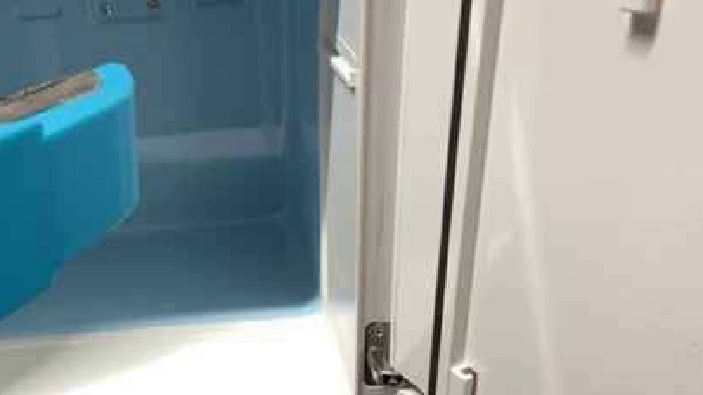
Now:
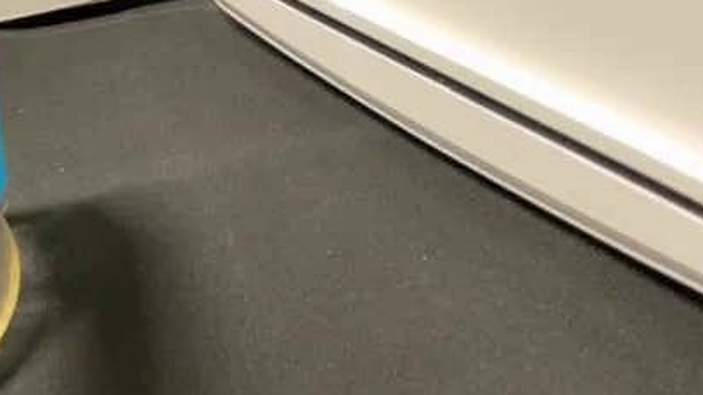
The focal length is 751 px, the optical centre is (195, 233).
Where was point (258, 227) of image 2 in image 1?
out of view
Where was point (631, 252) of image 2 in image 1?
out of view
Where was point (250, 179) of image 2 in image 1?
out of view
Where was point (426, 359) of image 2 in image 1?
out of view
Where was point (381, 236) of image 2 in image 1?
out of view
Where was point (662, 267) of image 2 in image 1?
out of view
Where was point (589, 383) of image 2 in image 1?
out of view
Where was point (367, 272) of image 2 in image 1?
out of view
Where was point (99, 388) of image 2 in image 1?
out of view
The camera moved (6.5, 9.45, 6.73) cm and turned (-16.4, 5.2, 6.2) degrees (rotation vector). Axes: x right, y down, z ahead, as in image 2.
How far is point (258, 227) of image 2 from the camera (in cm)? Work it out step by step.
In image 1: out of view, so can't triangulate
Depth by eye ≈ 22.7 cm
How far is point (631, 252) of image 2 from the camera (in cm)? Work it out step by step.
In image 1: out of view, so can't triangulate
Depth by eye ≈ 18.9 cm
